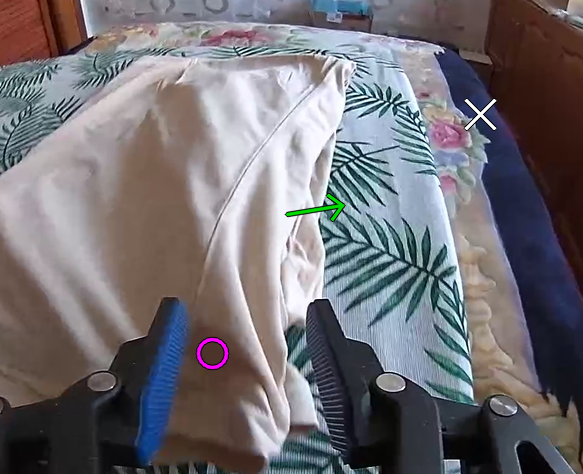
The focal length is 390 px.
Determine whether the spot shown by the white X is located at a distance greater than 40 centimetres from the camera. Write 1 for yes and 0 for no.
1
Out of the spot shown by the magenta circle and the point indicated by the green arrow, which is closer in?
spot shown by the magenta circle
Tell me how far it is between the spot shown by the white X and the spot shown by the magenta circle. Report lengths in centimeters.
105.7
